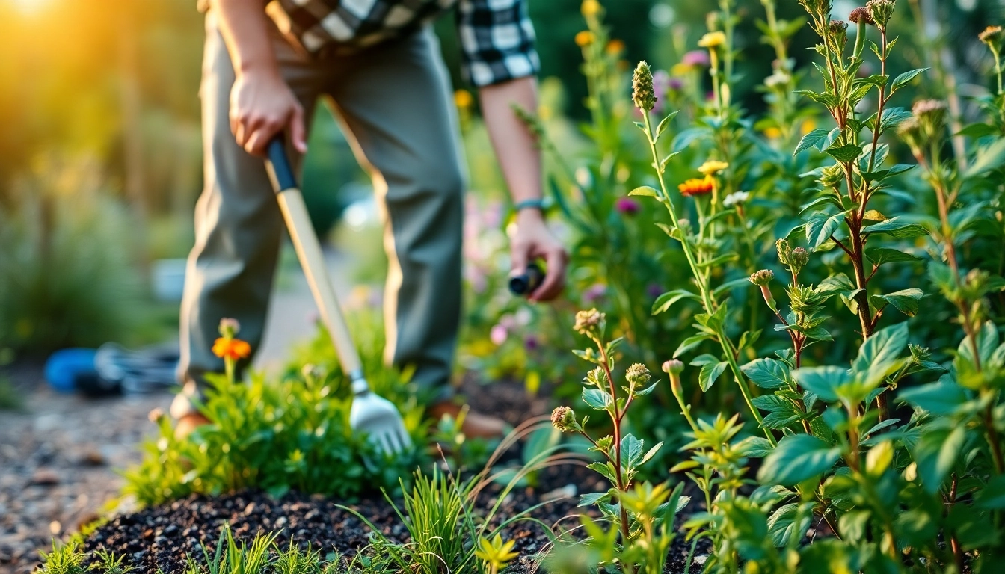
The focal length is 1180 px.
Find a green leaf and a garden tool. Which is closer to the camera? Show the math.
Green leaf: pixel (797, 460), depth ≈ 139.3 cm
Garden tool: pixel (329, 308), depth ≈ 220.3 cm
Comparison: 139.3 < 220.3
Closer: green leaf
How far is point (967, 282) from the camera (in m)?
1.387
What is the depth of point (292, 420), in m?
2.131
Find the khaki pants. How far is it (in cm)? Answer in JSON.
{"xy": [404, 185], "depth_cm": 246.1}
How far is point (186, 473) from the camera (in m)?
2.139
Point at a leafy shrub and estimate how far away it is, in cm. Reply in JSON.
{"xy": [274, 442], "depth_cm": 210.3}
